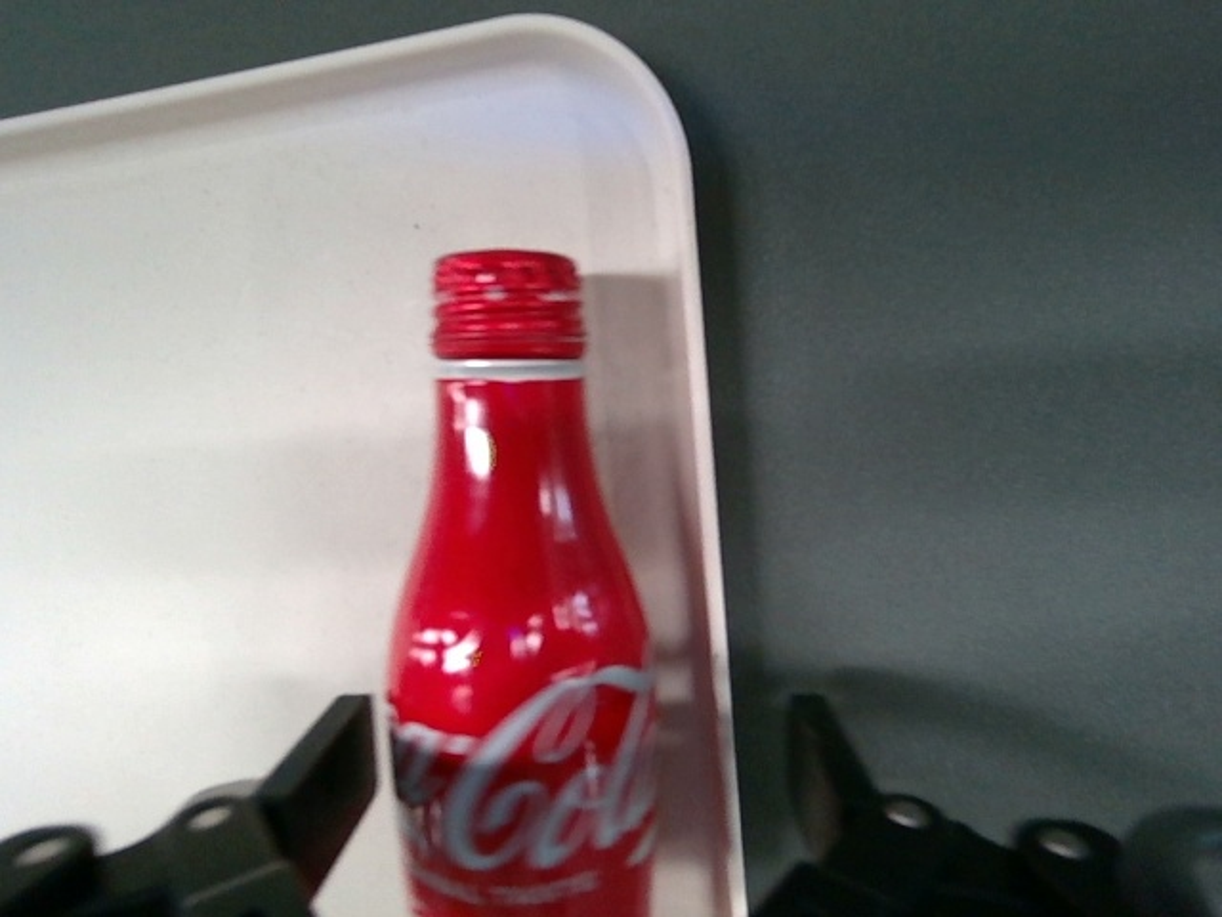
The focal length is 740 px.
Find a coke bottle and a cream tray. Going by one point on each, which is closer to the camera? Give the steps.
Coke bottle: at (516, 633), depth ≈ 12.7 cm
Cream tray: at (230, 381), depth ≈ 18.6 cm
Comparison: 12.7 < 18.6
Answer: coke bottle
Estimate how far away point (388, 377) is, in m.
0.178
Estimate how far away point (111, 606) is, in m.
0.200
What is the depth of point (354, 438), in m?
0.181
